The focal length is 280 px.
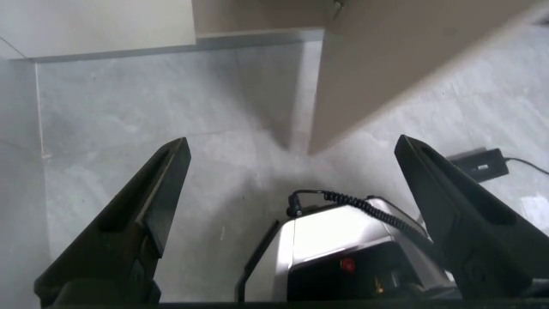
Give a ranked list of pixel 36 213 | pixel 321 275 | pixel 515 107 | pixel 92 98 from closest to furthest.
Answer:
pixel 321 275, pixel 36 213, pixel 92 98, pixel 515 107

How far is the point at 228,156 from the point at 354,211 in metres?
0.381

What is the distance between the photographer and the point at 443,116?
3.189 ft

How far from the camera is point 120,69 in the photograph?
772mm

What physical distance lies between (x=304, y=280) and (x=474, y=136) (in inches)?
33.85

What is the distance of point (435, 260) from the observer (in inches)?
21.98

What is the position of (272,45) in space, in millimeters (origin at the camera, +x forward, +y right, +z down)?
(879, 0, -351)

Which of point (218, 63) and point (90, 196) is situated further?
point (218, 63)

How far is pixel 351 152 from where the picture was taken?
0.870 meters

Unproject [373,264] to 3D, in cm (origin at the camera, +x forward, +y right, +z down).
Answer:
(55.3, 20.2, 21.5)

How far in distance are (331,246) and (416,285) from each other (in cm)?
17.8

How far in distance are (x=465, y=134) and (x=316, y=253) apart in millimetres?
788

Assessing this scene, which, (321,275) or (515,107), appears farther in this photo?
(515,107)

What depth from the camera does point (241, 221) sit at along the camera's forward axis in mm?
757

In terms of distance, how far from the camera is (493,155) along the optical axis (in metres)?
0.920

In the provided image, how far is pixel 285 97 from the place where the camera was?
2.835ft

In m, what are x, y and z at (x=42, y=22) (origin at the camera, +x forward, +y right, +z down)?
(0.540, -0.446, -0.260)

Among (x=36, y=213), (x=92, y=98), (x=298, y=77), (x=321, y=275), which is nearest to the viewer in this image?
(x=321, y=275)

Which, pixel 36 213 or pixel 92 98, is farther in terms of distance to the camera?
pixel 92 98

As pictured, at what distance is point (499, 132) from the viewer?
1009 mm

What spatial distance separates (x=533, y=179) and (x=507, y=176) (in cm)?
11.9

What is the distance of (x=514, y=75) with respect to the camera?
1081 millimetres

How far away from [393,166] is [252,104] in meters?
0.485
